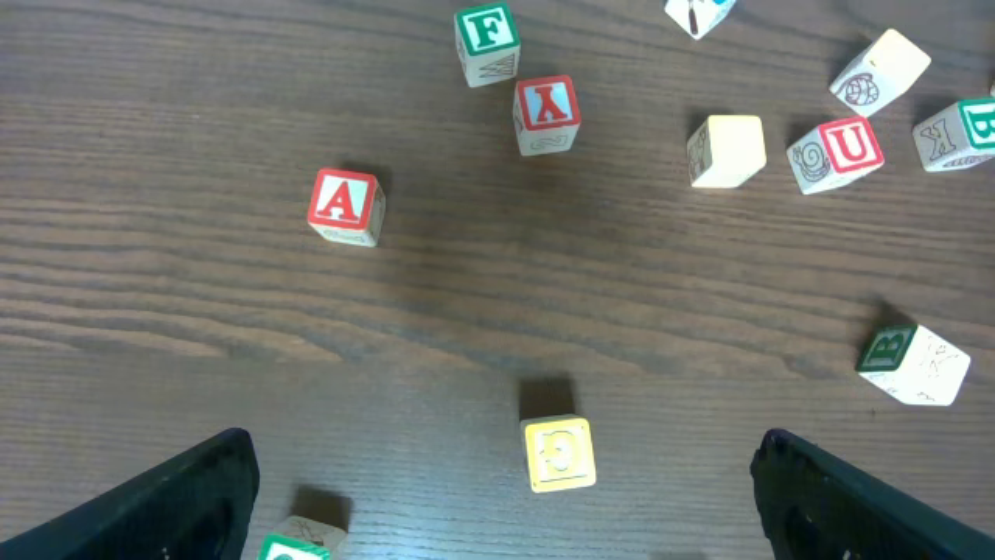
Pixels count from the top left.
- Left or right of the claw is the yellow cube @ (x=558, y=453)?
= right
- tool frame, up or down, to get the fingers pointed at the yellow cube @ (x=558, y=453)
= down
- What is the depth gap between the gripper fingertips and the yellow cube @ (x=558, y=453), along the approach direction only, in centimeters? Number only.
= 10.2
